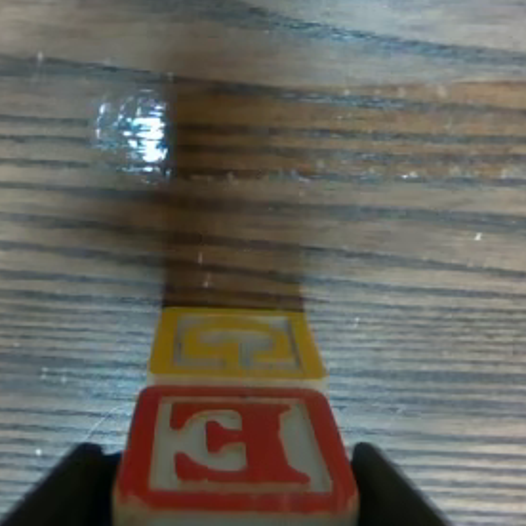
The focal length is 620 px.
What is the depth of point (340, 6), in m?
0.111
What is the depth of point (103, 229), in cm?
12.4
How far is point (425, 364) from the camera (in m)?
0.132
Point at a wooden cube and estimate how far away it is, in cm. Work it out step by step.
Location: (235, 486)
Edge pixels: (115, 493), (355, 493)
Span in the image = 355 − 115 = 240 px
Physical span ≈ 3.0 cm
Distance from the camera = focal length × physical span ÷ span in the image = 620 × 3.0 ÷ 240 = 7.8 cm
